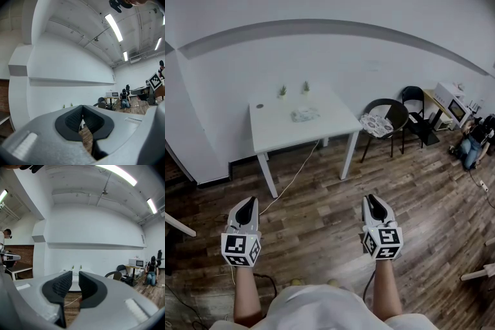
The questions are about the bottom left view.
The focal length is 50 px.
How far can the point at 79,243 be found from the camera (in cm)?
140.6

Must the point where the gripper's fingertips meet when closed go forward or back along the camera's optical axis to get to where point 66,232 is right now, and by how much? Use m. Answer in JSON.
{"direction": "forward", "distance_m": 1.141}

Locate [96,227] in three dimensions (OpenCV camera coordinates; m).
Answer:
(0.430, -0.615, 1.433)

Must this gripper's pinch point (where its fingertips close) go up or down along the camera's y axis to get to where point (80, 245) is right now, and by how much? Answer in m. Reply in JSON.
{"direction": "up", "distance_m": 0.114}

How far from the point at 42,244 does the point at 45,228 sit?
1.433ft

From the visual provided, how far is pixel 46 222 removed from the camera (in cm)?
103.4

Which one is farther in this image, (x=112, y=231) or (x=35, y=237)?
(x=112, y=231)

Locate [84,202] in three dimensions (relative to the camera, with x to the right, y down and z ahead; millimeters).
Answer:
(154, -1779, 1557)

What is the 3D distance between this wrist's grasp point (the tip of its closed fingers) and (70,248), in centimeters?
129.2

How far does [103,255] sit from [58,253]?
1356 millimetres

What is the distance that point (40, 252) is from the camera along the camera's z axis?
101.3 centimetres

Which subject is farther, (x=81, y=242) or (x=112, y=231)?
(x=112, y=231)

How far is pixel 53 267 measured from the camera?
118.3 centimetres

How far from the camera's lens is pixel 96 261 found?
4.664 feet

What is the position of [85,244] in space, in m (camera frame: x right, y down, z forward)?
(0.082, -0.091, 1.447)

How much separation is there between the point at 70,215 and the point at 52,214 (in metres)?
0.629

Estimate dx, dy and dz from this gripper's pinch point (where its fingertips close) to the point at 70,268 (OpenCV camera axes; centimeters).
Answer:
(-30.4, 53.8, 115.8)

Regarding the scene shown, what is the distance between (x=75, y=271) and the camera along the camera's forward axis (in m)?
1.175

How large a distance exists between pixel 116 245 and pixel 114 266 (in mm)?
749

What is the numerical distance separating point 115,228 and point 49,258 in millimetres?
2417

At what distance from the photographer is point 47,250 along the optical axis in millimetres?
1150

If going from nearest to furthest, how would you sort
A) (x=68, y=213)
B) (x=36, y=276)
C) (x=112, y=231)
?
(x=36, y=276) → (x=68, y=213) → (x=112, y=231)

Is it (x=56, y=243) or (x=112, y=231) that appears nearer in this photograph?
(x=56, y=243)

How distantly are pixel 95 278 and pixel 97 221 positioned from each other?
1.731 meters

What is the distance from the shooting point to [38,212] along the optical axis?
76.4cm

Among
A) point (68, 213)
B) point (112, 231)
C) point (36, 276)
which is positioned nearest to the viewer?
point (36, 276)

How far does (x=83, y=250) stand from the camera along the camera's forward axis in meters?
1.405
